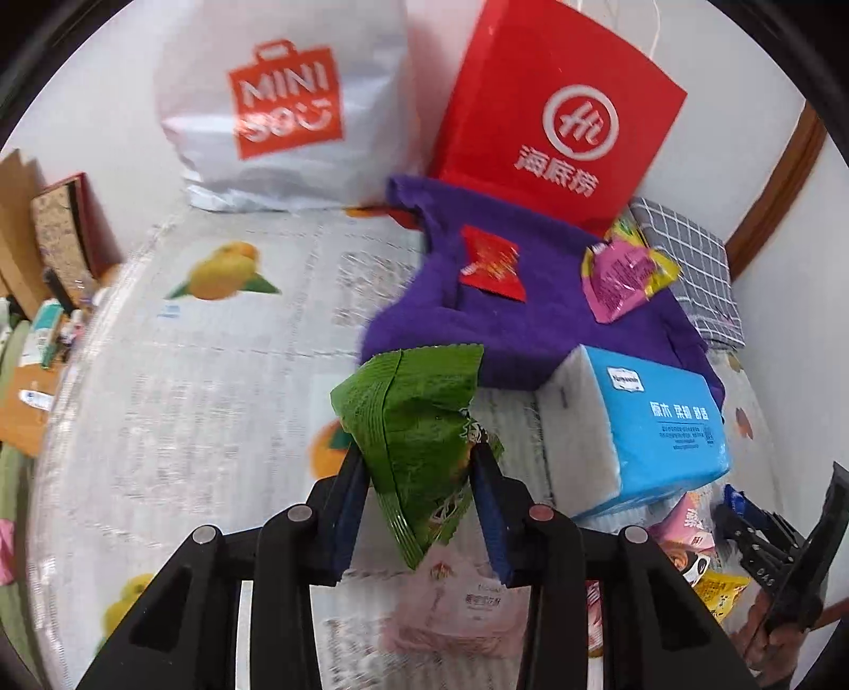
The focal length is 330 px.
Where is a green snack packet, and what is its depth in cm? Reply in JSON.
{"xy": [402, 406], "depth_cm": 11.0}
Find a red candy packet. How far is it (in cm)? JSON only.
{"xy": [493, 257], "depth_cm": 25.3}
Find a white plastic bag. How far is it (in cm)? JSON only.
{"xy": [287, 106], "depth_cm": 17.7}
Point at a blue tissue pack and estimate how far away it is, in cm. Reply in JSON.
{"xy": [632, 432], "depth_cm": 13.9}
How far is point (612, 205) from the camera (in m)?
0.302
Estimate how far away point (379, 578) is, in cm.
12.9
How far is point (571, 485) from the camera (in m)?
0.160
